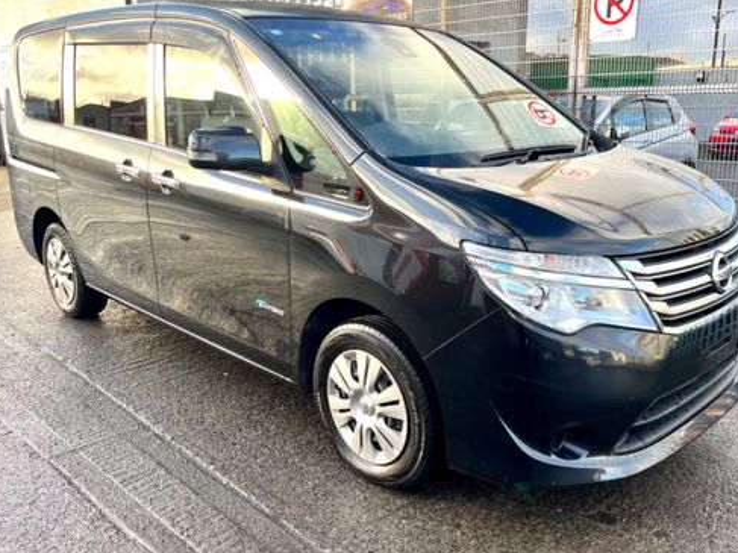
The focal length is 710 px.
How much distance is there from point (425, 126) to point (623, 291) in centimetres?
124

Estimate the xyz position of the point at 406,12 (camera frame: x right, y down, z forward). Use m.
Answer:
(0.39, -2.66, 7.26)

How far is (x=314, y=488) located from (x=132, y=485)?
2.51ft

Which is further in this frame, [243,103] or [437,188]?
[243,103]

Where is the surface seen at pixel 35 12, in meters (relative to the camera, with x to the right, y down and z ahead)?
(-6.47, -5.13, 14.28)

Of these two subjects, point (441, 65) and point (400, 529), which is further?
point (441, 65)

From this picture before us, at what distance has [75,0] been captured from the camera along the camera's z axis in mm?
12719

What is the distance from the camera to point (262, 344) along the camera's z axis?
3.34 metres

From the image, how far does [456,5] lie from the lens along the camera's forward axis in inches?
263

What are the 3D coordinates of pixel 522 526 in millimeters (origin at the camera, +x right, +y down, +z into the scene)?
(591, 965, 2720)

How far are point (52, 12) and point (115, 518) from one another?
13.2 metres

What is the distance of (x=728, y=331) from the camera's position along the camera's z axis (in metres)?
2.70

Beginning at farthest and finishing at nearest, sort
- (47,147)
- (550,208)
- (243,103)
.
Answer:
(47,147)
(243,103)
(550,208)

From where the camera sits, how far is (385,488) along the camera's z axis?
296cm

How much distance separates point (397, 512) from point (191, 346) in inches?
88.7

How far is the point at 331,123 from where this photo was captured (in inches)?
115

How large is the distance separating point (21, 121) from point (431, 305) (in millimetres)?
3886

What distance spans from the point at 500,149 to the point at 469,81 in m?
0.66

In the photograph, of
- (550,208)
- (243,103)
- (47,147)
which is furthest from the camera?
(47,147)

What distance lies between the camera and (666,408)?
2.58 m

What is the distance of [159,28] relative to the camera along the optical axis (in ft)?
12.3

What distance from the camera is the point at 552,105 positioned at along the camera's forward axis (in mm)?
3953
